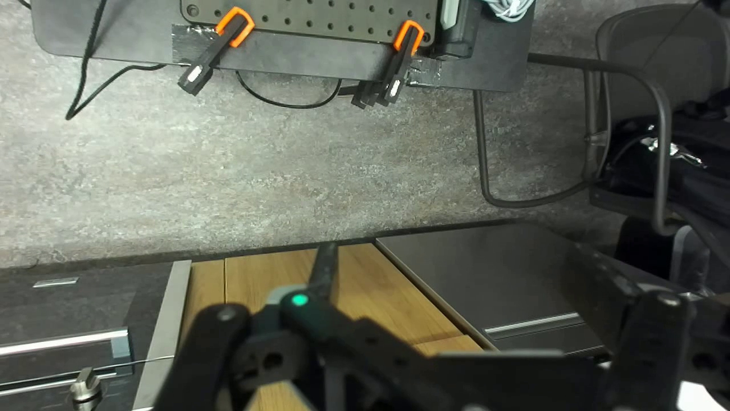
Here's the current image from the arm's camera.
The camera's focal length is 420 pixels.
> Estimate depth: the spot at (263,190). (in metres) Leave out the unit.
1.37
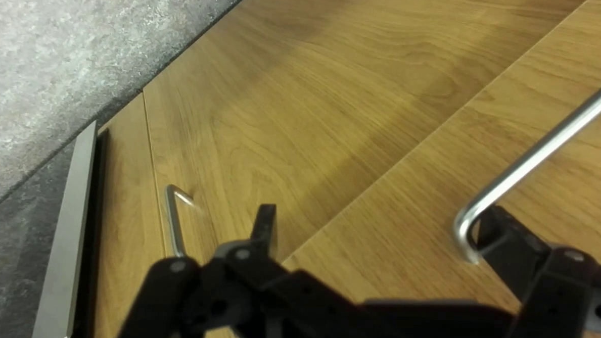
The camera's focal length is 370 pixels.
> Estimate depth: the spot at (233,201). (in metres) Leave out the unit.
0.32
